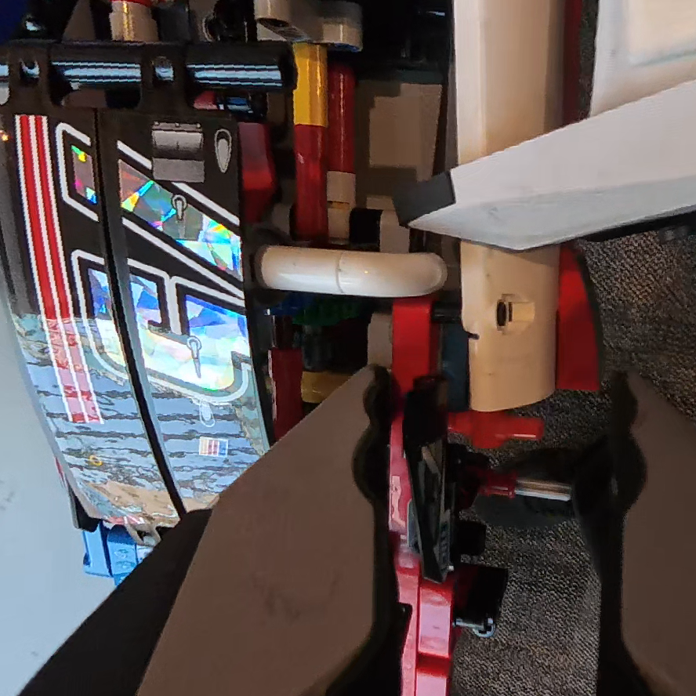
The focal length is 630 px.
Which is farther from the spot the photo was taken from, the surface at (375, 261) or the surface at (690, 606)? The surface at (375, 261).
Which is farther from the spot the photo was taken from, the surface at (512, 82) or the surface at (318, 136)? The surface at (318, 136).
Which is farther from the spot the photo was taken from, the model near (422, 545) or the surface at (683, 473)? The model near (422, 545).
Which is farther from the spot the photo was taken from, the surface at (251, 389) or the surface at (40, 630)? The surface at (40, 630).
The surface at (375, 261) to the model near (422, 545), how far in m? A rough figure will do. ~0.06 m.
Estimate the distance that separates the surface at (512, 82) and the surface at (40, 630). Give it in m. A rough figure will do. ~0.26 m.
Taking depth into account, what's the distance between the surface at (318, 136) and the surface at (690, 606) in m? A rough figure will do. ~0.11 m.
